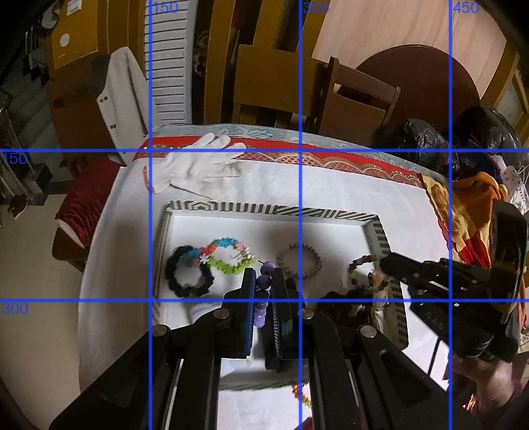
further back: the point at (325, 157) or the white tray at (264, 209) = point at (325, 157)
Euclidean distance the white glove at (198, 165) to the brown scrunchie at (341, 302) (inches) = 12
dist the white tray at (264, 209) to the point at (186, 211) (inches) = 4
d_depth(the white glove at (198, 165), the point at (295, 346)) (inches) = 11
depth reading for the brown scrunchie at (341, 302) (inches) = 9
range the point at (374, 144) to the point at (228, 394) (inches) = 43
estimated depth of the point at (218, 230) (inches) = 11
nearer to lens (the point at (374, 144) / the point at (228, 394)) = point at (228, 394)
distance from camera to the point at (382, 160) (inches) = 20
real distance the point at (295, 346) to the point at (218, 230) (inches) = 9
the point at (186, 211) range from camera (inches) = 11
